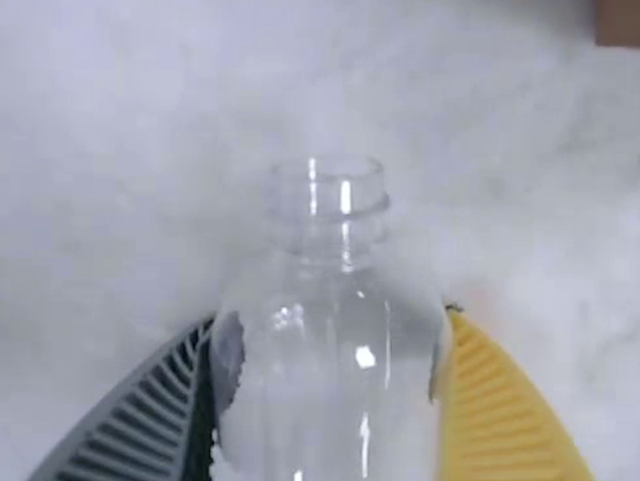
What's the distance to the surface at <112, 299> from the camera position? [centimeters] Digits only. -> 12.5
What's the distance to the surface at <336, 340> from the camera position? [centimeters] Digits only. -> 12.8
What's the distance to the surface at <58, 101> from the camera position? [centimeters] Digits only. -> 11.3
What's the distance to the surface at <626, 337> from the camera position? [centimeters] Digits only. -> 12.9
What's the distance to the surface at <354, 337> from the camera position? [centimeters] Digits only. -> 12.9
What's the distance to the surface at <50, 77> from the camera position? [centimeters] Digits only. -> 11.1
